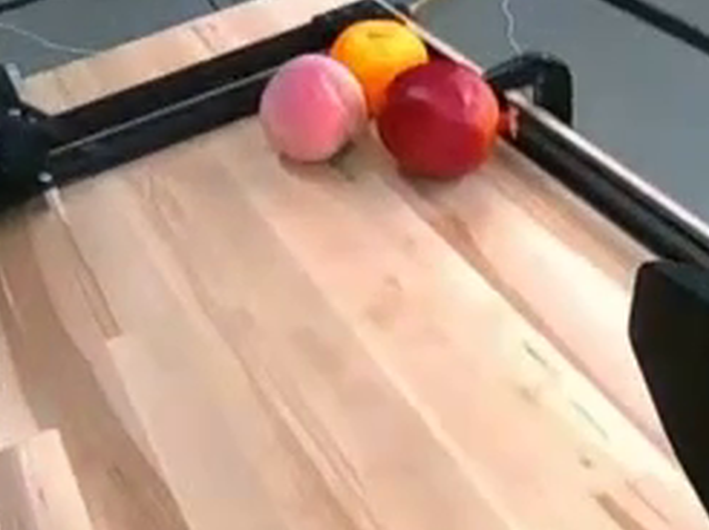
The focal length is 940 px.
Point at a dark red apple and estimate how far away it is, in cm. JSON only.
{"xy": [439, 119], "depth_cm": 62.2}
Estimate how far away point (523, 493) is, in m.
0.453
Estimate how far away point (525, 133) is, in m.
0.667
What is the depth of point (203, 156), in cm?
72.4
